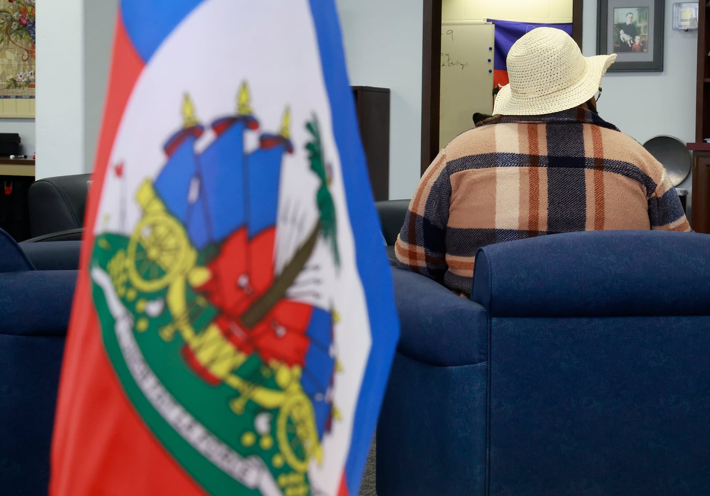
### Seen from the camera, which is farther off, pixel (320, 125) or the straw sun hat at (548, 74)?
the straw sun hat at (548, 74)

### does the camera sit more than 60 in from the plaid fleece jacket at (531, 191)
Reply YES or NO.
YES

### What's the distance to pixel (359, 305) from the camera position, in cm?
167.1 cm

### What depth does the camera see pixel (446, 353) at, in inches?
98.3 in

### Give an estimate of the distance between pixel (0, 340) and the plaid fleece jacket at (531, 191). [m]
1.247 m

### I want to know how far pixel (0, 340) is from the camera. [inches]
104.0 in

